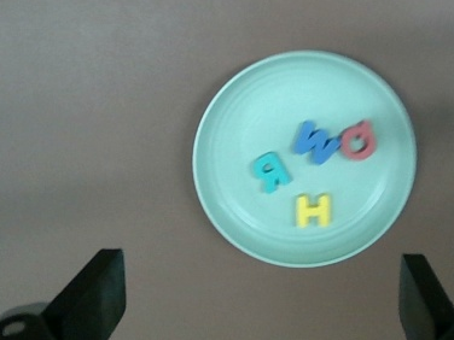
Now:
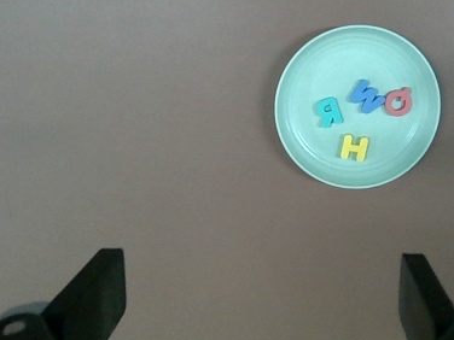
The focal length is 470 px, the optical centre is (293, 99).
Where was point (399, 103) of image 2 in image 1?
[358, 142]
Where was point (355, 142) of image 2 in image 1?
[313, 204]
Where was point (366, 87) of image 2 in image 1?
[312, 130]
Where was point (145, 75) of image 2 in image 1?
[23, 169]
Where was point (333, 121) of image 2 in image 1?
[279, 181]
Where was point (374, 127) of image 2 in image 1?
[334, 179]
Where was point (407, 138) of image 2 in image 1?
[379, 187]
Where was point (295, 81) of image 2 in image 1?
[217, 141]
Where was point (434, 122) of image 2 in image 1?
[409, 164]
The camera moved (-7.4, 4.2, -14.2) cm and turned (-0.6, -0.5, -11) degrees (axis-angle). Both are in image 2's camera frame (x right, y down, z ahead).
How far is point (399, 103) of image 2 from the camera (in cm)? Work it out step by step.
In image 1: (358, 142)
Lens distortion: small
Corrected for the turn = (358, 142) rotated by (0.6, 0.5, 11) degrees = (353, 149)
Shift in x = 353 - 399 = -46 px
Pixels from centre = 353 - 293 = 60 px
Depth = (focal length * move right - pixels from centre * move ahead) / shift = (470 * (-7.4) - 60 * (-14.2)) / (-46) = (-3478 - (-852)) / (-46) = -2626 / (-46) = 57.1 cm
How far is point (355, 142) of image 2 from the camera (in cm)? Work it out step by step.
In image 1: (313, 204)
Lens distortion: small
Corrected for the turn = (313, 204) rotated by (0.6, 0.5, 11) degrees = (297, 201)
Shift in y = 201 - 142 = 59 px
Pixels from centre = 201 - 99 = 102 px
Depth = (focal length * move down - pixels from centre * move ahead) / shift = (470 * 4.2 - 102 * (-14.2)) / 59 = (1974 - (-1448.4)) / 59 = 3422.4 / 59 = 58.0 cm
